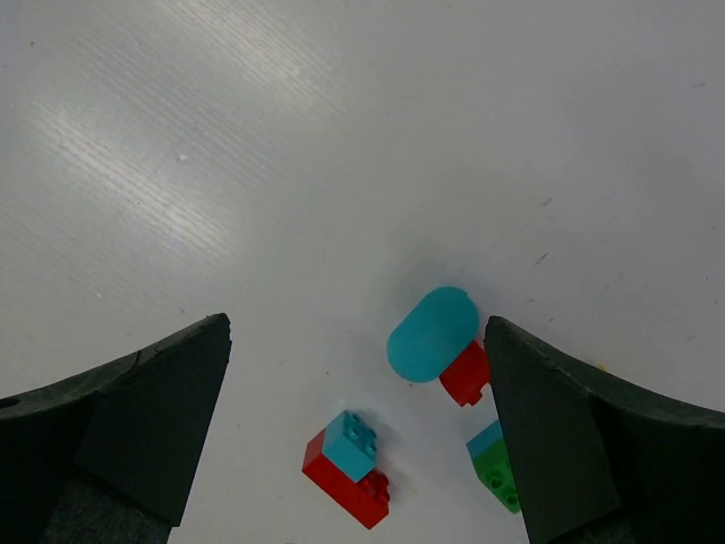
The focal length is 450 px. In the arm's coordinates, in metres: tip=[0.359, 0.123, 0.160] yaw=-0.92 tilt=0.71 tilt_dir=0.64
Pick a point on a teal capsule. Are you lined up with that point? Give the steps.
Teal capsule: at (442, 325)
Spot straight below the gripper: (364, 261)
Gap right in the picture ≈ 0.046 m
Gap up in the picture ≈ -0.034 m
Picture right, in the arm's axes = (cos(yaw), sin(yaw)) = (cos(-0.92), sin(-0.92)) = (0.606, -0.796)
Picture up, in the arm's axes = (-sin(yaw), cos(yaw)) = (0.796, 0.606)
Move = gap right × picture right + gap up × picture up = 0.046 × (0.606, -0.796) + (-0.034) × (0.796, 0.606) = (0.001, -0.057) m
Target = tip + move = (0.359, 0.123) + (0.001, -0.057) = (0.360, 0.066) m
Distance to move = √(0.001² + (-0.057)²) = 0.057 m
Lined up (within 0.02 m)? 0.057 ≥ 0.02, so no
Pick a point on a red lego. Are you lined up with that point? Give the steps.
Red lego: at (366, 499)
Spot straight below the gripper: (364, 261)
Gap right in the picture ≈ 0.000 m
Gap up in the picture ≈ -0.155 m
Picture right, in the arm's axes = (cos(yaw), sin(yaw)) = (cos(-0.92), sin(-0.92)) = (0.606, -0.796)
Picture up, in the arm's axes = (-sin(yaw), cos(yaw)) = (0.796, 0.606)
Move = gap right × picture right + gap up × picture up = 0.000 × (0.606, -0.796) + (-0.155) × (0.796, 0.606) = (-0.123, -0.094) m
Target = tip + move = (0.359, 0.123) + (-0.123, -0.094) = (0.236, 0.029) m
Distance to move = √((-0.123)² + (-0.094)²) = 0.155 m
Lined up (within 0.02 m)? 0.155 ≥ 0.02, so no
